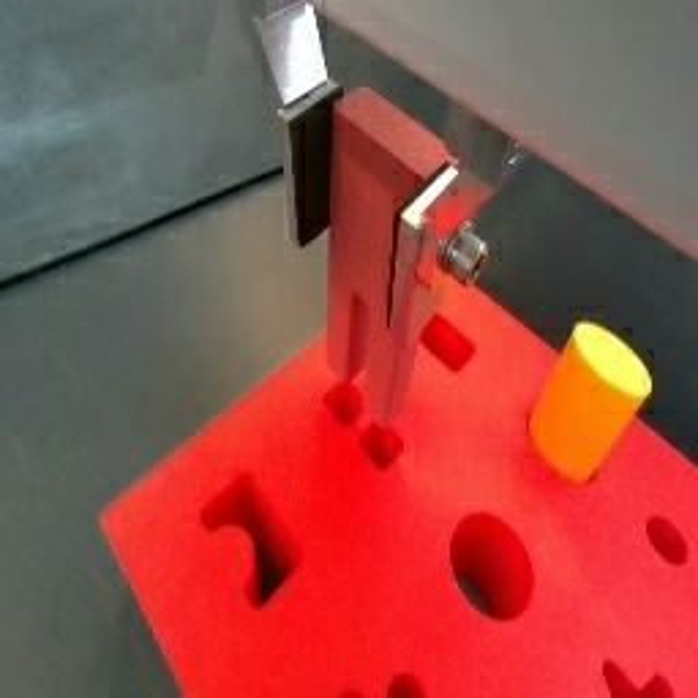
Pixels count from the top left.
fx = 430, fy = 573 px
which one is more distant pixel (530, 25) or pixel (241, 74) Answer: pixel (241, 74)
Camera-to-pixel (317, 175) range, in cm? Roughly is fine. Answer: approximately 14 cm
Give me the range from the camera to pixel (216, 235). [cm] Roughly is fine. Answer: approximately 36 cm
What's the distance between pixel (216, 235) and pixel (633, 205), in cm? Roughly is fine. Answer: approximately 34 cm
Depth estimate for pixel (633, 205), please. [cm] Roughly is fine. Answer: approximately 6 cm
How far does pixel (143, 181) lie from the point of view of this shot, in cm? Roughly is fine. Answer: approximately 36 cm
What is the depth value of pixel (473, 325), in cm? Roughly is fine. Answer: approximately 26 cm
what's the real distance pixel (473, 325) to pixel (530, 25)
[cm] Roughly is fine. Answer: approximately 20 cm
